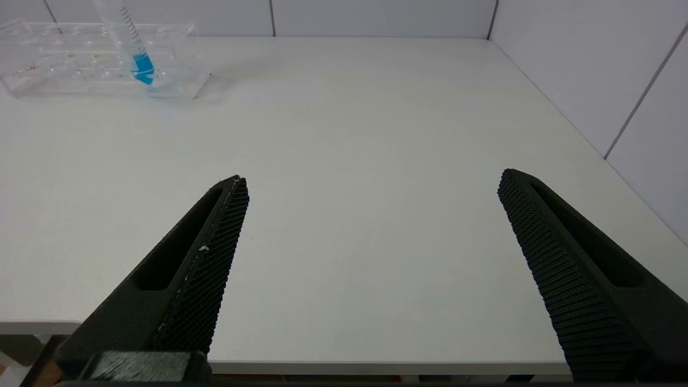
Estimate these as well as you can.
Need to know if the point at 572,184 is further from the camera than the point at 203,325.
Yes.

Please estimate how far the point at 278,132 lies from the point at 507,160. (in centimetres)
26.8

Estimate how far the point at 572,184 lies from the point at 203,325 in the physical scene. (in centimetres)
38.2

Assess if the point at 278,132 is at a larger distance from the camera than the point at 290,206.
Yes.

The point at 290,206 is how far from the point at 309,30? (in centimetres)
48.1

